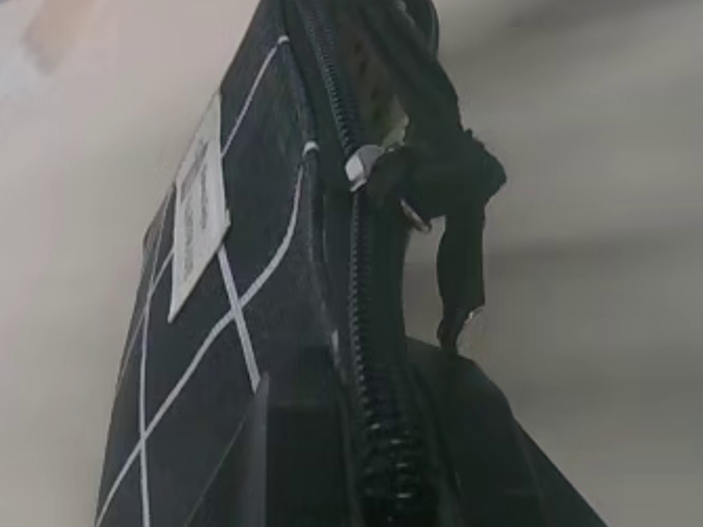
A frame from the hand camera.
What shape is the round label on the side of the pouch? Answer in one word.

Rectangular

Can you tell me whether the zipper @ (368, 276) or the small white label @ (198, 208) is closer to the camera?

the zipper

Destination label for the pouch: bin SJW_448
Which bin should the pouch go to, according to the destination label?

The pouch should go to bin SJW_448.

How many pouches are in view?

One pouch

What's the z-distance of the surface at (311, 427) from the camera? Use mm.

~70 millimeters

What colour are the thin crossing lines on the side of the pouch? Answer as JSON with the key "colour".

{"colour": "white"}

